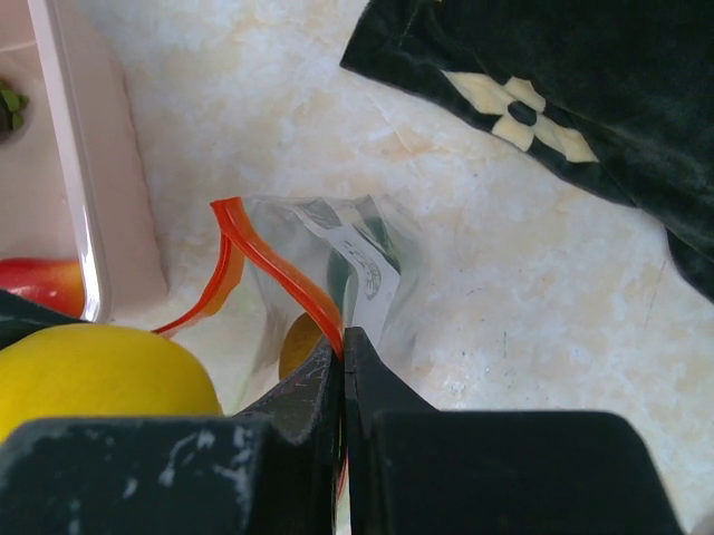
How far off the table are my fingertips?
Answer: The tips are 10.1 inches up.
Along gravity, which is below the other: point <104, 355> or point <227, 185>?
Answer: Point <227, 185> is lower.
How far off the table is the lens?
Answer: It's 16.0 inches up.
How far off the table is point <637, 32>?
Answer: Its height is 5.7 inches.
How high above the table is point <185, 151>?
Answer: Its height is 0.0 inches.
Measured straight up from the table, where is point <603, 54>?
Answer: Its height is 4.8 inches.
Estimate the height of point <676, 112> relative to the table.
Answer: It's 4.9 inches up.
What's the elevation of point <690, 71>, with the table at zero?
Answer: It's 5.8 inches up.
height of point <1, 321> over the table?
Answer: It's 10.9 inches up.
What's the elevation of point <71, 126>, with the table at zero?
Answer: It's 5.7 inches up.
